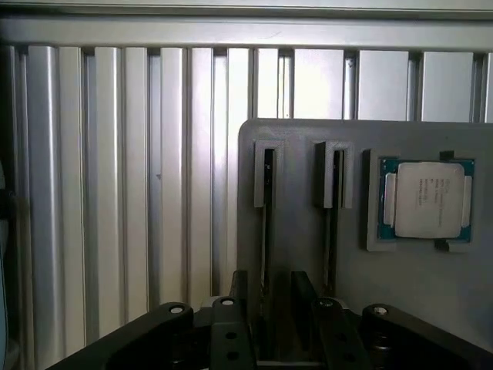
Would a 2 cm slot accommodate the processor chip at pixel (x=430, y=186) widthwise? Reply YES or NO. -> NO
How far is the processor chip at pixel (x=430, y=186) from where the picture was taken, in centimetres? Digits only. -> 16.6
